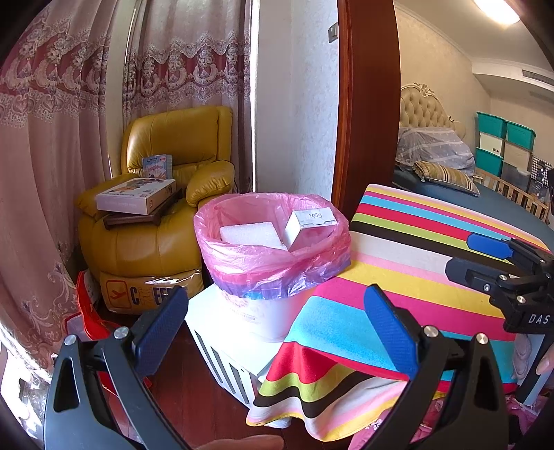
Q: closer to camera: the yellow armchair seen at <156, 221> or the pink liner seen at <274, 267>?
A: The pink liner
Q: Checking: how far is the yellow armchair seen at <156, 221> from the spot at pixel <265, 64>?
A: 127.8 centimetres
Q: What's the distance between the white foam block seen at <251, 234> and the pink liner seen at <274, 267>?
A: 9.1 centimetres
Q: How far is the white foam block seen at <251, 234> from me, looking through this camera?
A: 33.3 centimetres
Q: Tell me the distance between the camera and the spot at pixel <280, 178>.
A: 160.7 centimetres
